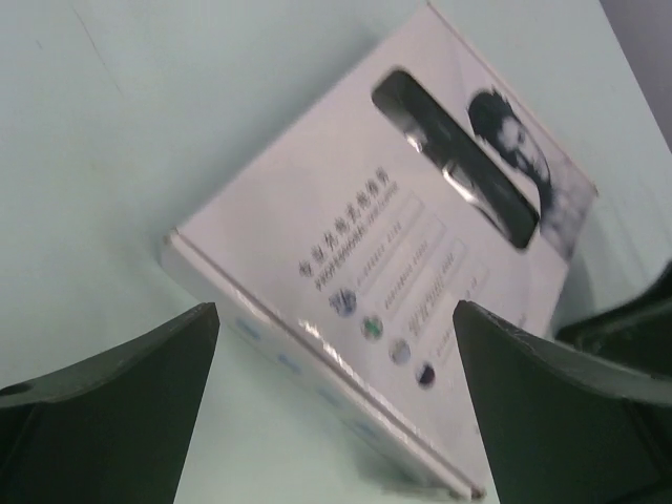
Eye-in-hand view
[request] By how much should the gripper move forward to bring its tips level with the box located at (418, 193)? [millimeters]
[reply] 104 millimetres
[request] Say whether the box is left of the gripper.
[reply] no
